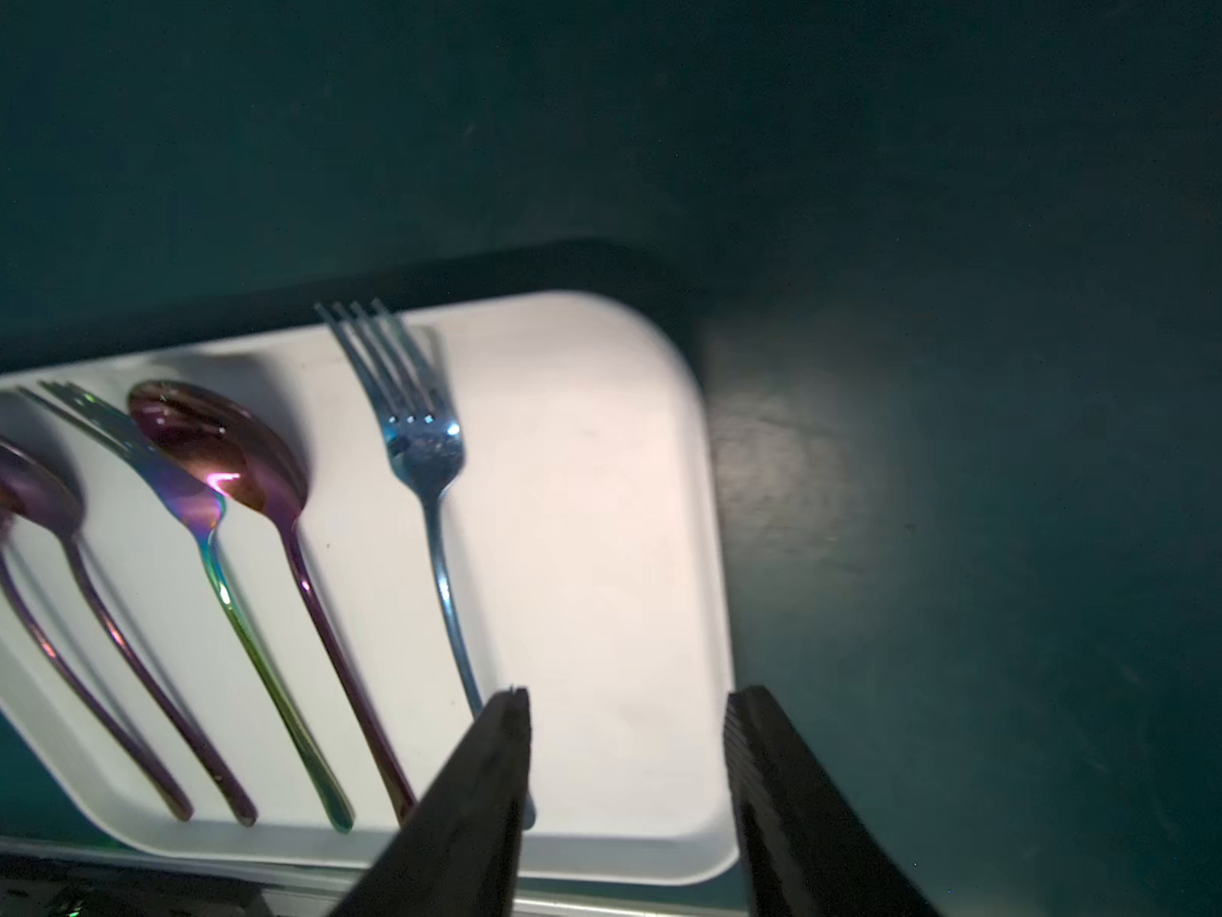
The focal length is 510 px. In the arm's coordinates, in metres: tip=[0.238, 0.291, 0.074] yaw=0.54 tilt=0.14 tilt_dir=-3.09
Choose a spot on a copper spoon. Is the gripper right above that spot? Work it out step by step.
Copper spoon: at (198, 425)
Where the gripper would land: (660, 540)
Gap right in the image ≈ -0.125 m
Gap up in the image ≈ 0.035 m
Image right, in the arm's axes = (cos(yaw), sin(yaw)) = (cos(0.54), sin(0.54)) = (0.858, 0.514)
Image up, in the arm's axes = (-sin(yaw), cos(yaw)) = (-0.514, 0.858)
Move = gap right · image right + gap up · image up = -0.125 · (0.858, 0.514) + 0.035 · (-0.514, 0.858) = (-0.125, -0.034) m
New position = tip + move = (0.238, 0.291) + (-0.125, -0.034) = (0.113, 0.257) m
Length of the move = √((-0.125)² + (-0.034)²) = 0.130 m
Lined up (within 0.02 m)? 0.130 ≥ 0.02, so no
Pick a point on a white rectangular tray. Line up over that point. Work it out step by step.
White rectangular tray: at (580, 504)
Where the gripper would land: (660, 540)
Gap right in the image ≈ -0.024 m
Gap up in the image ≈ 0.010 m
Image right, in the arm's axes = (cos(yaw), sin(yaw)) = (cos(0.54), sin(0.54)) = (0.858, 0.514)
Image up, in the arm's axes = (-sin(yaw), cos(yaw)) = (-0.514, 0.858)
Move = gap right · image right + gap up · image up = -0.024 · (0.858, 0.514) + 0.010 · (-0.514, 0.858) = (-0.026, -0.004) m
New position = tip + move = (0.238, 0.291) + (-0.026, -0.004) = (0.212, 0.287) m
Length of the move = √((-0.026)² + (-0.004)²) = 0.026 m
Lined up before moving (within 0.02 m)? 0.026 ≥ 0.02, so no
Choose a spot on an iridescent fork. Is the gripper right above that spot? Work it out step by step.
Iridescent fork: at (106, 425)
Where the gripper would land: (660, 540)
Gap right in the image ≈ -0.172 m
Gap up in the image ≈ 0.028 m
Image right, in the arm's axes = (cos(yaw), sin(yaw)) = (cos(0.54), sin(0.54)) = (0.858, 0.514)
Image up, in the arm's axes = (-sin(yaw), cos(yaw)) = (-0.514, 0.858)
Move = gap right · image right + gap up · image up = -0.172 · (0.858, 0.514) + 0.028 · (-0.514, 0.858) = (-0.162, -0.064) m
New position = tip + move = (0.238, 0.291) + (-0.162, -0.064) = (0.076, 0.227) m
Length of the move = √((-0.162)² + (-0.064)²) = 0.174 m
Lined up (within 0.02 m)? 0.174 ≥ 0.02, so no
